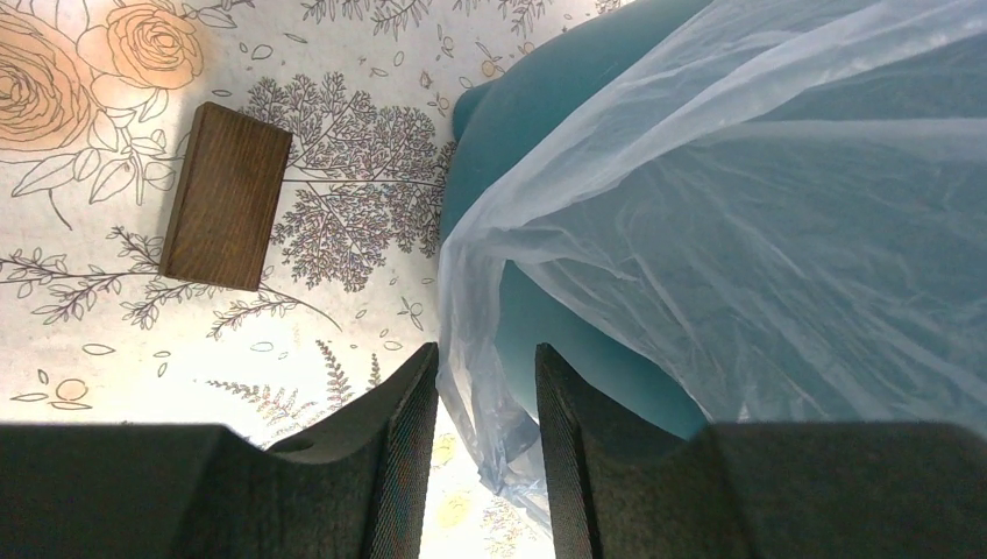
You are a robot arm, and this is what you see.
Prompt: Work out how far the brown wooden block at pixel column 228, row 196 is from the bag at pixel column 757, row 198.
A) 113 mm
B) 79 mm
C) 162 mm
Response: C

